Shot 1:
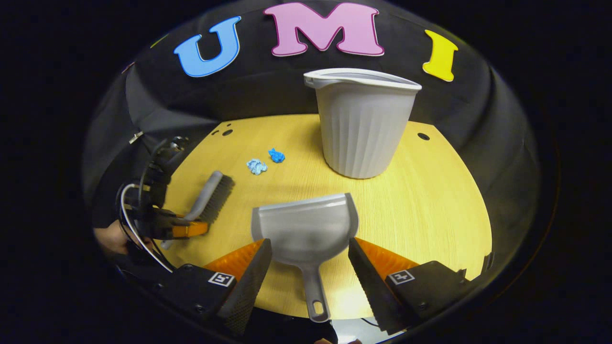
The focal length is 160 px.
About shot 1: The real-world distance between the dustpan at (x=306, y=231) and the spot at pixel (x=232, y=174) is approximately 268 mm.
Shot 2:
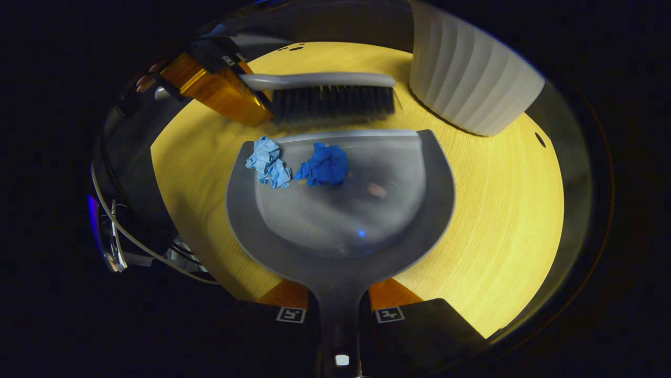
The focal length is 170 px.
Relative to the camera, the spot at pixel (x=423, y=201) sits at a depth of 135 mm.
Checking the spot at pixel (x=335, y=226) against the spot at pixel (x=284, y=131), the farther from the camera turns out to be the spot at pixel (x=284, y=131).
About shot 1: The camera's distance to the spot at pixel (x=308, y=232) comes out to 252 mm.
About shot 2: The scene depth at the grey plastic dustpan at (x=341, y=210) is 144 mm.
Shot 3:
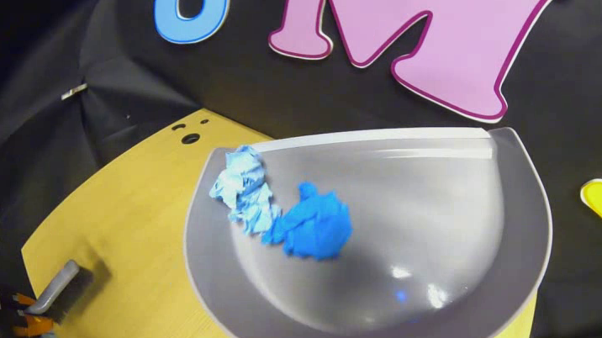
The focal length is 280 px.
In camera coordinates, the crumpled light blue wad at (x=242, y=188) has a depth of 174 mm.
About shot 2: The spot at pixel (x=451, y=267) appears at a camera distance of 111 mm.
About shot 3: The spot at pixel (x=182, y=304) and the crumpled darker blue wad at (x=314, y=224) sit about 316 mm from each other.
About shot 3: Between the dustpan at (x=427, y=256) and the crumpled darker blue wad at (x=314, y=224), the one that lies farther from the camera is the crumpled darker blue wad.
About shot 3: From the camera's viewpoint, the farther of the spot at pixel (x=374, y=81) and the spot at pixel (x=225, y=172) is the spot at pixel (x=374, y=81).
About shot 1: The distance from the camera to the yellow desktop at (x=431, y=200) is 258 mm.
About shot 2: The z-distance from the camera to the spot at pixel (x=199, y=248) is 147 mm.
